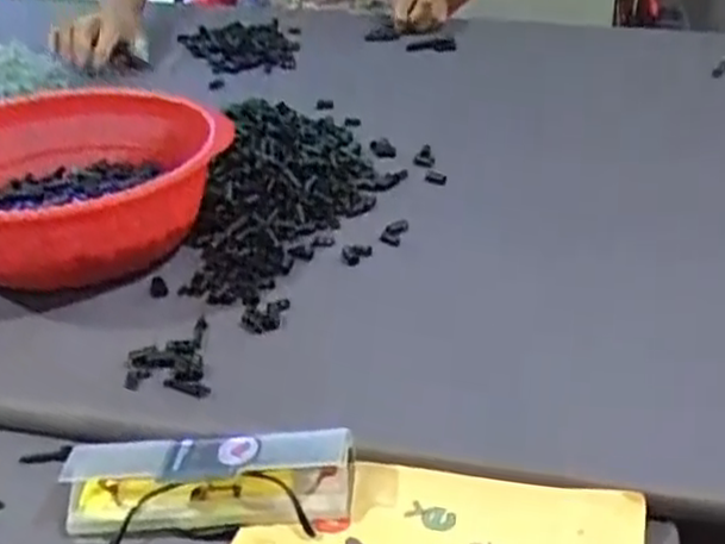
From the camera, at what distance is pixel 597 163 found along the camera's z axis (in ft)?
3.875

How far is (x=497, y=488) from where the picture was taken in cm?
46.2

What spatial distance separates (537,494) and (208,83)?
77.2cm

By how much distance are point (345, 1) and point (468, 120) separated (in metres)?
0.495

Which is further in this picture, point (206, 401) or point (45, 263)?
point (45, 263)

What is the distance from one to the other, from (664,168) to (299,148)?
534 mm

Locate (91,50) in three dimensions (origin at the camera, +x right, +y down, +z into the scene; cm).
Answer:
(-32.6, -26.5, 110.2)

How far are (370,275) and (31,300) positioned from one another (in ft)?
0.835

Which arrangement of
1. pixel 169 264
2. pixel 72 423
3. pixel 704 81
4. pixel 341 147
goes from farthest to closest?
pixel 704 81, pixel 341 147, pixel 169 264, pixel 72 423

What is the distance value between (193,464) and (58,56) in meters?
0.815

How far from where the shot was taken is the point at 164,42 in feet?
3.936

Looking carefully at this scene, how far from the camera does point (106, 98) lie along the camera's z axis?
75.5cm

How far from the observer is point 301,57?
1168mm

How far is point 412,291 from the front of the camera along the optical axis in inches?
28.49

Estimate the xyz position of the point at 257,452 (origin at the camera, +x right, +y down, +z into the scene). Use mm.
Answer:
(-55, 97, 457)

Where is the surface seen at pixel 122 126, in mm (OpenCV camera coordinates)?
(-202, -121, 763)

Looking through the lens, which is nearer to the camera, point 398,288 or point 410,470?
point 410,470

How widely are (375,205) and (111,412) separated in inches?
12.33

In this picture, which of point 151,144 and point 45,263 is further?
point 151,144

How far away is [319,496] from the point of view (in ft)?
1.495

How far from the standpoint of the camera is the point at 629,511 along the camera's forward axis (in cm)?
42.8

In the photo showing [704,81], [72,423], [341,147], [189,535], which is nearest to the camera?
[189,535]

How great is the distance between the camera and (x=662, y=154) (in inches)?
42.44
